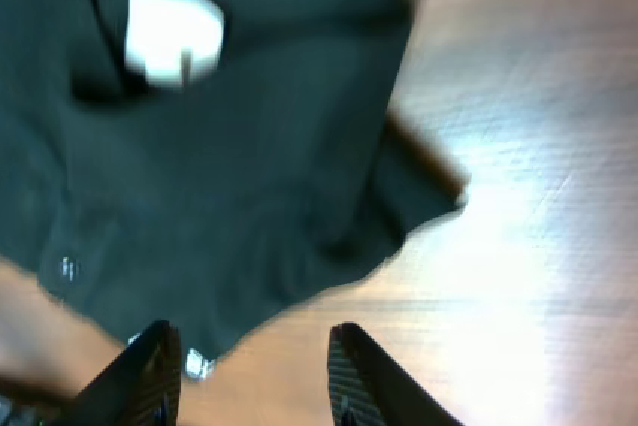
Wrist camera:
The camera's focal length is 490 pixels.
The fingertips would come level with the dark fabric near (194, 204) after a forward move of 114 millimetres.
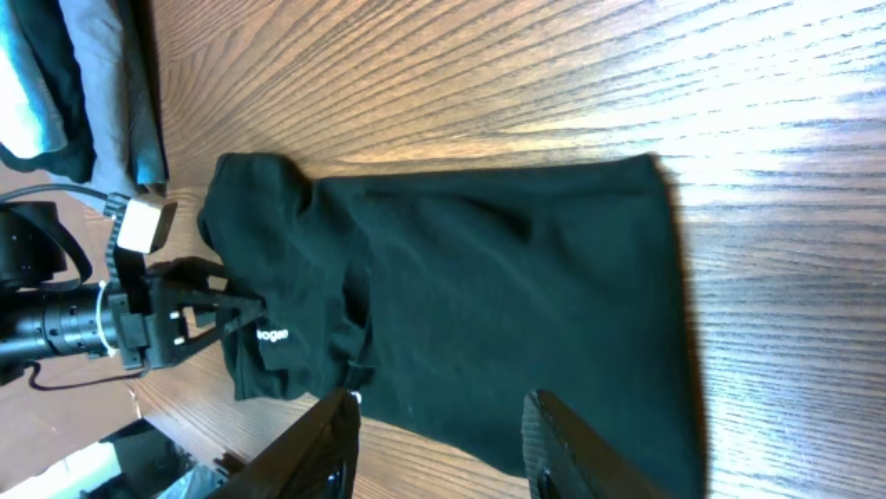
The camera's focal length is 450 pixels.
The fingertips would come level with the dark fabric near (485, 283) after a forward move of 154 millimetres.
